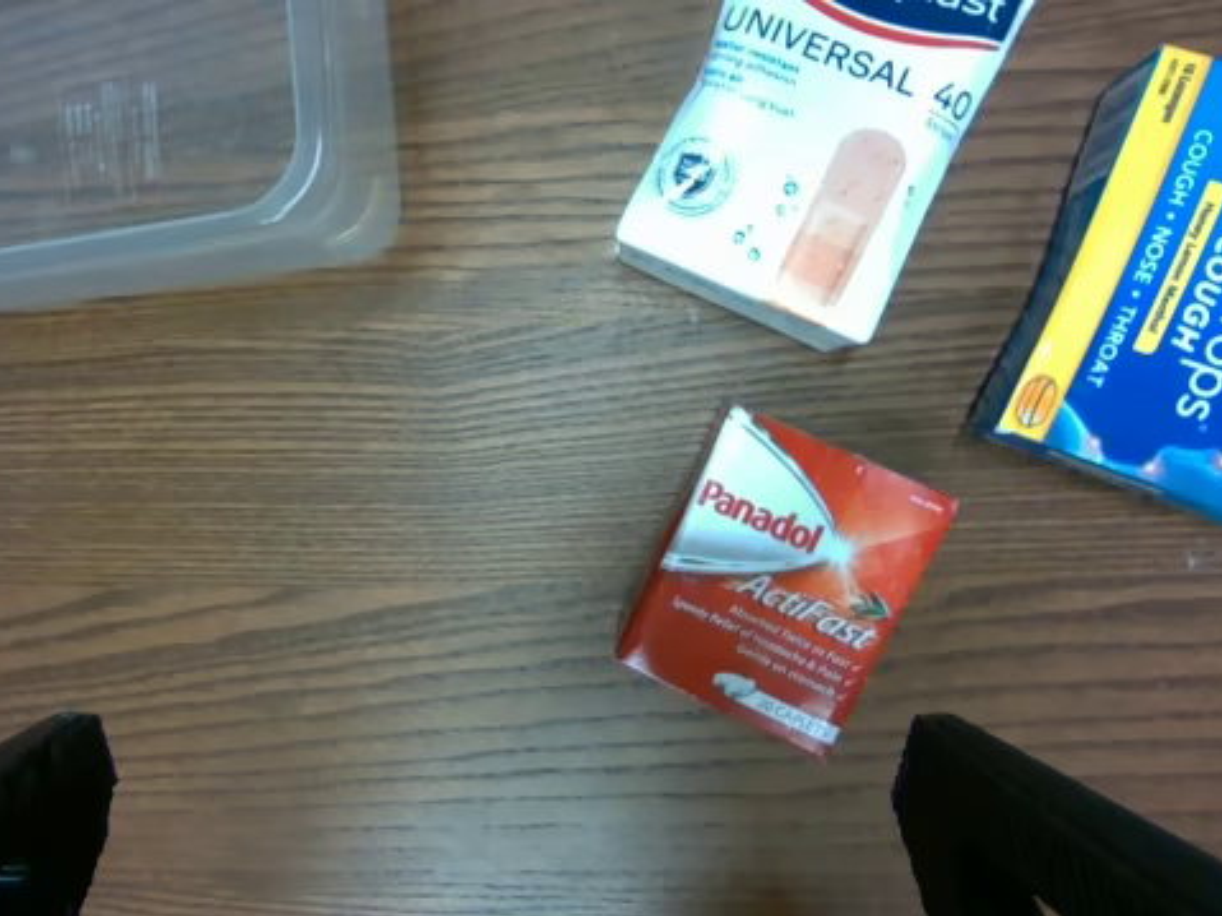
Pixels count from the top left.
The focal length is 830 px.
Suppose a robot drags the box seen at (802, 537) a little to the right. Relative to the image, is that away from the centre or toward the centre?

away from the centre

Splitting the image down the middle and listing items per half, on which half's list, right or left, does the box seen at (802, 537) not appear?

left

